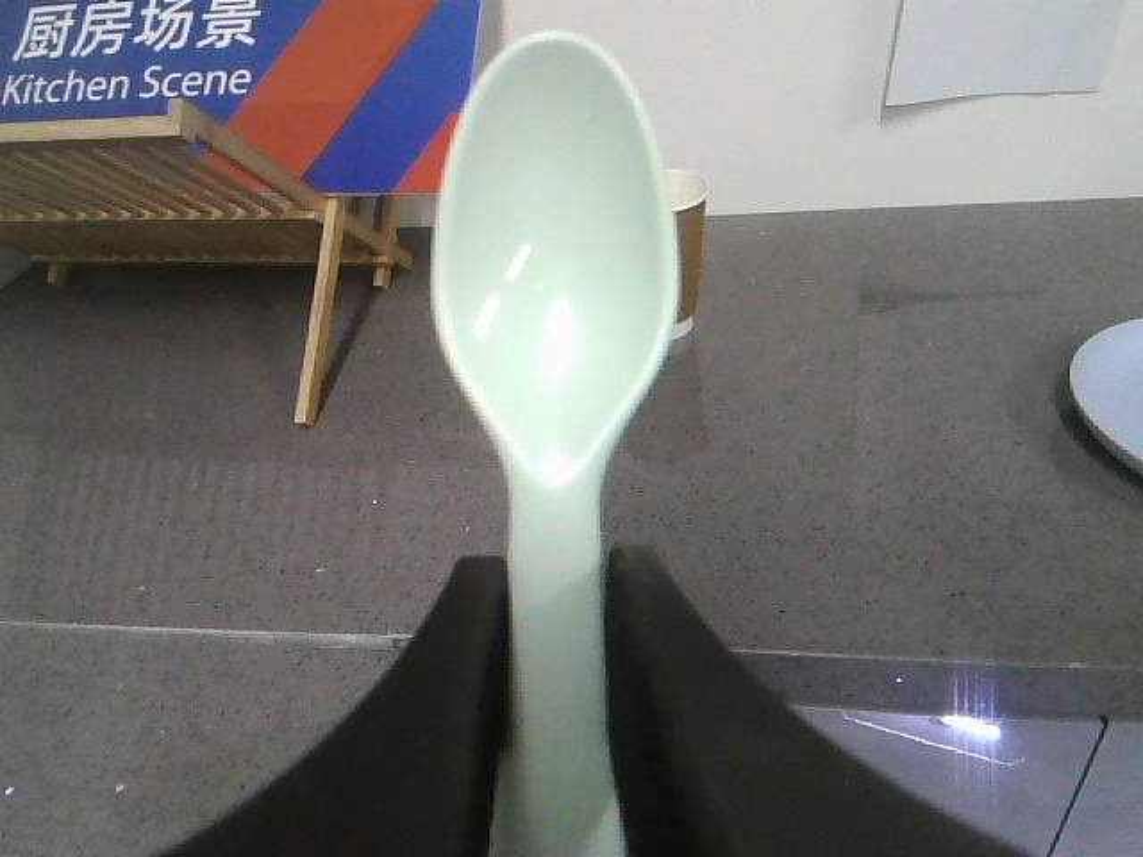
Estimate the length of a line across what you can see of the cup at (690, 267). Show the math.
Real span: about 13.9 cm
Edge pixels: (687, 169), (692, 326)
Span in pixels = sqrt((692 - 687)^2 + (326 - 169)^2) = 157 px
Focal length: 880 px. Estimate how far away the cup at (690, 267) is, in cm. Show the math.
Distance from the camera = focal length * real span / span in pixels = 880 * 13.9 / 157 = 77.9 cm
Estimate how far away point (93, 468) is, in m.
0.719
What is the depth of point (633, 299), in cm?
13.3
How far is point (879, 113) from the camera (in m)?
0.901
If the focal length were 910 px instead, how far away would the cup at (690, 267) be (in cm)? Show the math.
Distance from the camera = focal length * real span / span in pixels = 910 * 13.9 / 157 = 80.6 cm
